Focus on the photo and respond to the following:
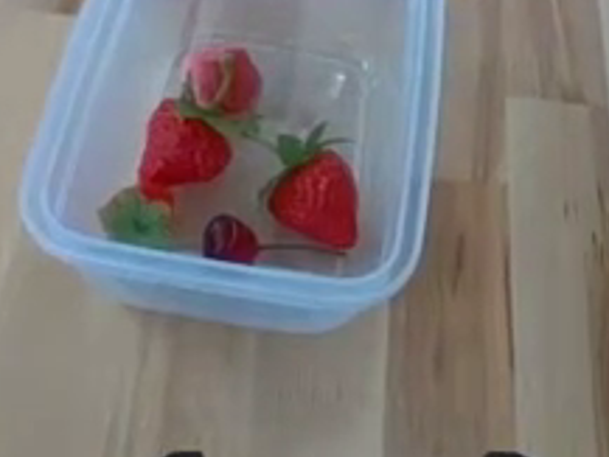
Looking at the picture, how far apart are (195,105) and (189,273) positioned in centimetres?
9.2

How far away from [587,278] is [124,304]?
0.165 metres

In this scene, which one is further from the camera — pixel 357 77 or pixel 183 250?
pixel 357 77

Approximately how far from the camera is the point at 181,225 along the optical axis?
1.051 feet

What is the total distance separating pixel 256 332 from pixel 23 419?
8.1 cm

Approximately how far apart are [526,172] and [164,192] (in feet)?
0.455

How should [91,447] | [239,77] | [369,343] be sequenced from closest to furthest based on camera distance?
[91,447] < [369,343] < [239,77]

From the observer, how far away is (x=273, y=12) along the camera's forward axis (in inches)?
15.46

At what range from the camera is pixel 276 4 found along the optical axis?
395mm

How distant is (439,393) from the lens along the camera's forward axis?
0.298 m

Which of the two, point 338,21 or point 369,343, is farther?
point 338,21

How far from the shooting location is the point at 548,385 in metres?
0.304

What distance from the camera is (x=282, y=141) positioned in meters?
0.344

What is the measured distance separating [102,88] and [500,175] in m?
0.154

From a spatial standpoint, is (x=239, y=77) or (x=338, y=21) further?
(x=338, y=21)

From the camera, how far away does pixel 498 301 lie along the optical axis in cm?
32.1

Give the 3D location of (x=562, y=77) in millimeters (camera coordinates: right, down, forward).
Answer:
(106, -61, 389)

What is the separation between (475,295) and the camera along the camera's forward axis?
322 mm

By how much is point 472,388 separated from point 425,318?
3.0 cm

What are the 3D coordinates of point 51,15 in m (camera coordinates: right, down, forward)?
(-0.103, -0.086, 0.379)

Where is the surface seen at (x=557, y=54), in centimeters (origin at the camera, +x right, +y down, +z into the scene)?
(10.5, -7.2, 39.6)

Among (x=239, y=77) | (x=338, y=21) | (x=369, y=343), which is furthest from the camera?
(x=338, y=21)

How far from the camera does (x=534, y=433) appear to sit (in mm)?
294
